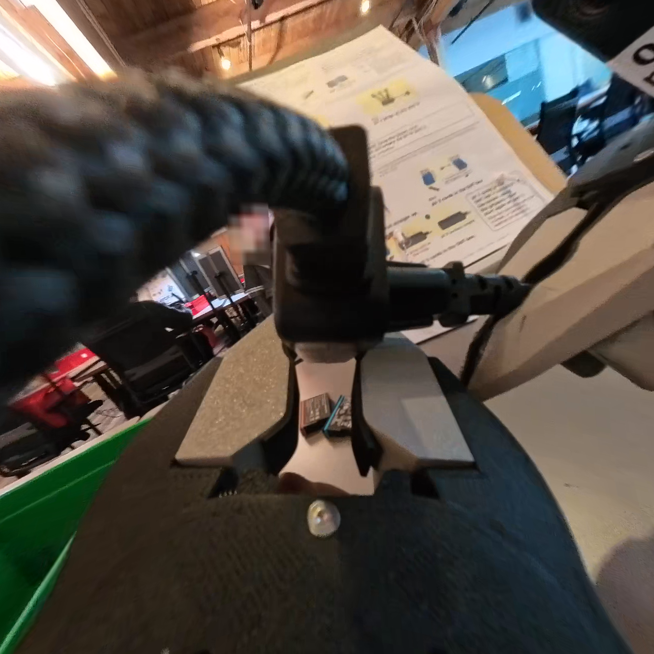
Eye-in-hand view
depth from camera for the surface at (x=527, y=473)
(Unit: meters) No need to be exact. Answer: 0.06 meters
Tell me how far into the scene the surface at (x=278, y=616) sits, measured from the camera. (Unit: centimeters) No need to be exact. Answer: 4 centimeters
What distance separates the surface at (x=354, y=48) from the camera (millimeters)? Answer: 440 millimeters
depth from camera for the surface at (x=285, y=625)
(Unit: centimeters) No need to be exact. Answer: 4 centimeters
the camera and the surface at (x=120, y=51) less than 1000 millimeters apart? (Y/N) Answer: N
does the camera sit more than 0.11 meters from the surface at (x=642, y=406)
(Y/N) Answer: Y
